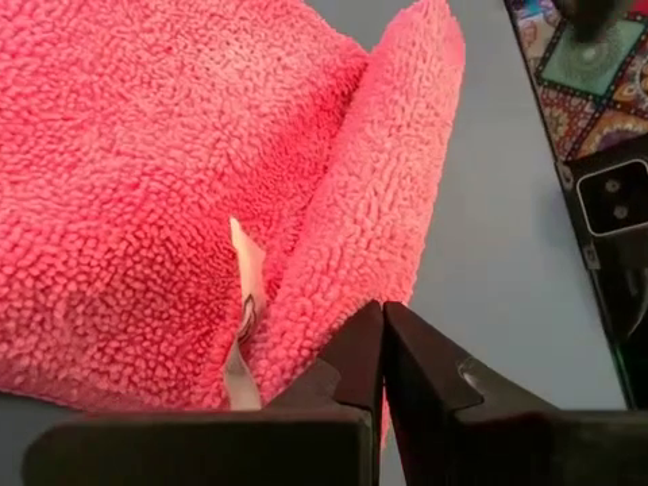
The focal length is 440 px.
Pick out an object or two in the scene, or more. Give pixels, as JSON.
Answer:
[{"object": "white tag", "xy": [247, 320]}]

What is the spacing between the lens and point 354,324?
90mm

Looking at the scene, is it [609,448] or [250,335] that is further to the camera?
[250,335]

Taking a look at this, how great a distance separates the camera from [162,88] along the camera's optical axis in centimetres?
13.7

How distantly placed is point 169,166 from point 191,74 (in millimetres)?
37

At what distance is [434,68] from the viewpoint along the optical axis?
0.143 meters

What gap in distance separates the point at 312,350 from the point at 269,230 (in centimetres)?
5.2

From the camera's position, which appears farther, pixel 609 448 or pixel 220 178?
pixel 220 178

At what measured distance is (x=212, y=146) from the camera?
5.35 inches

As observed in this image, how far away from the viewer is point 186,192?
126mm

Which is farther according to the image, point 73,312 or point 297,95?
point 297,95

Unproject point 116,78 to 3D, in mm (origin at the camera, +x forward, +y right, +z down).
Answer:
(131, -61, -49)

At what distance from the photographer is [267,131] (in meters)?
0.148

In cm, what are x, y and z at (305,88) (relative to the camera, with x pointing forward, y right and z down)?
(16.1, -0.7, -5.7)

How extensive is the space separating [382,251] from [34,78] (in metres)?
0.104

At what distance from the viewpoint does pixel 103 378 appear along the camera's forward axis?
0.110 m

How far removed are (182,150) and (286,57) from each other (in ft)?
0.190

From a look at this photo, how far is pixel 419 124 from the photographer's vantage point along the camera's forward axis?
134 mm
